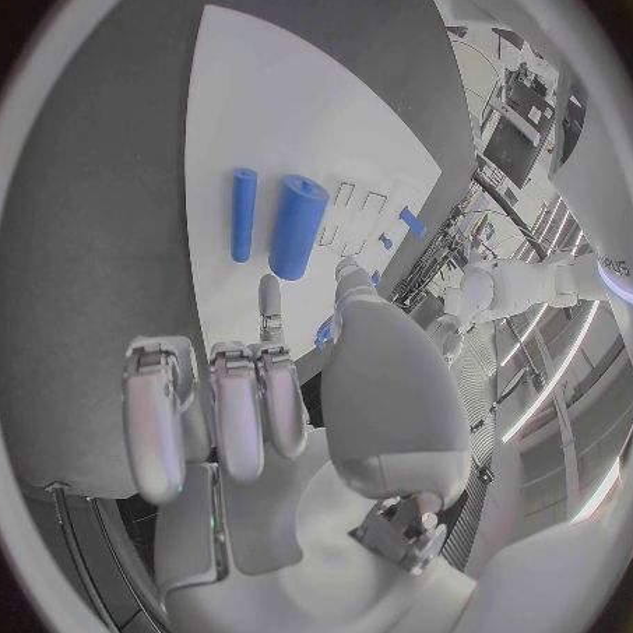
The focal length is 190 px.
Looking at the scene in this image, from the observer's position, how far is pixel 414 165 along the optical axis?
0.667 ft

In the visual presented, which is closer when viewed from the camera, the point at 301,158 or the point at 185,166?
the point at 185,166

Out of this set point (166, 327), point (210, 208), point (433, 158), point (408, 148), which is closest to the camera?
point (210, 208)

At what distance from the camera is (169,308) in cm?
12.1

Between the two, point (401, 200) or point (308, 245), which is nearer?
point (308, 245)

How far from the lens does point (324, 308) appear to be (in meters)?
0.324

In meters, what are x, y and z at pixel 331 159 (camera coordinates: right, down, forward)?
(0.012, -0.100, 0.131)

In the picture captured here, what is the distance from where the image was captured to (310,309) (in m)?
0.291

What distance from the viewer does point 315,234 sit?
130mm

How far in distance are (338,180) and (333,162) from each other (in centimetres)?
1.8

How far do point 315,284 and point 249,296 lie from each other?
9.6 centimetres

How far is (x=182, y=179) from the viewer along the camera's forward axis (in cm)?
7.9

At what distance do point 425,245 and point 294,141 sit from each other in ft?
2.063

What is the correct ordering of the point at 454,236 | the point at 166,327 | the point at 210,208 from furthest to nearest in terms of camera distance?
the point at 454,236, the point at 166,327, the point at 210,208

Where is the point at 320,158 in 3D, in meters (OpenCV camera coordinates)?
(0.003, -0.096, 0.124)

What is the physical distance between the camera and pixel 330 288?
0.286 metres

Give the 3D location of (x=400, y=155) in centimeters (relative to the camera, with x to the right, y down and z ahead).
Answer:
(9.6, -14.8, 17.4)

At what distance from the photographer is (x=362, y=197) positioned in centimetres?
18.4

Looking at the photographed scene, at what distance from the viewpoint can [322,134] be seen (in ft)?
0.363

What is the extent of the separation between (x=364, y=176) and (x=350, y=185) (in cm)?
2.6

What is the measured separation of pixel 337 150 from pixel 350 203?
55mm

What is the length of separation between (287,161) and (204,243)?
0.233 feet

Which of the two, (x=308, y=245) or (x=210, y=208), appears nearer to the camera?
(x=210, y=208)
